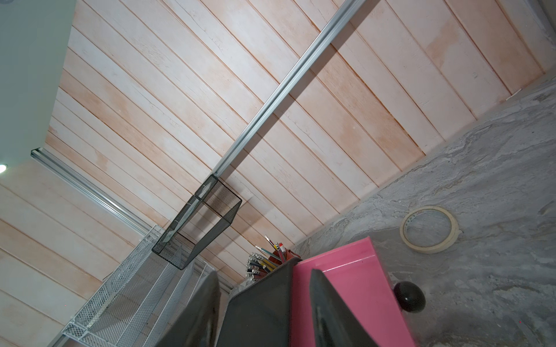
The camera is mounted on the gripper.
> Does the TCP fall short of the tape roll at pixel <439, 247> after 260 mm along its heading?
No
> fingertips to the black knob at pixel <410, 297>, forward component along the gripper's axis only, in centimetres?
Looks like 8 cm.
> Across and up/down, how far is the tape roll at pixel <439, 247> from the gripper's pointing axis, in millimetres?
To line the gripper up with the tape roll at pixel <439, 247> in its own frame, it should move 298 mm to the right and 173 mm down.
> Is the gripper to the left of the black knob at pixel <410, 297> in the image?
Yes
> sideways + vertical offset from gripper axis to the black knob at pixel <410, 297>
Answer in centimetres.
Move the gripper 16 cm to the right and 13 cm down.
